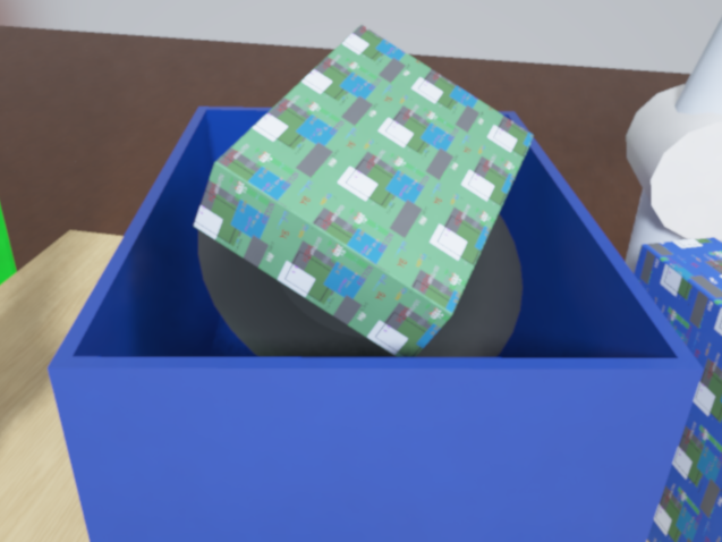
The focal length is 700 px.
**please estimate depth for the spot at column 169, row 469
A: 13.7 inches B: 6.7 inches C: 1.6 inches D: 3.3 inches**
A

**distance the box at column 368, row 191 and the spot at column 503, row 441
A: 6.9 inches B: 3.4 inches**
A

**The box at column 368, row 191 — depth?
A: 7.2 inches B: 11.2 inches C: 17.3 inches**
C

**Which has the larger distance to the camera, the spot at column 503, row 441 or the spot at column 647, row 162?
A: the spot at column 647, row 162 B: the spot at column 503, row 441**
A

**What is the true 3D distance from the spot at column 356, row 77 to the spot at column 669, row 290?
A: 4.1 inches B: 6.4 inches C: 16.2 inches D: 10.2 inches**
D

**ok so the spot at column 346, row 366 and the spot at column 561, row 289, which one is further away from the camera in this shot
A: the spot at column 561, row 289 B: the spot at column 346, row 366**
A

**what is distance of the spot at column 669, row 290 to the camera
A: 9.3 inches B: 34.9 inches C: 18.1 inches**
C

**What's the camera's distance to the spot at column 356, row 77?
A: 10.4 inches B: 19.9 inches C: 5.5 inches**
B

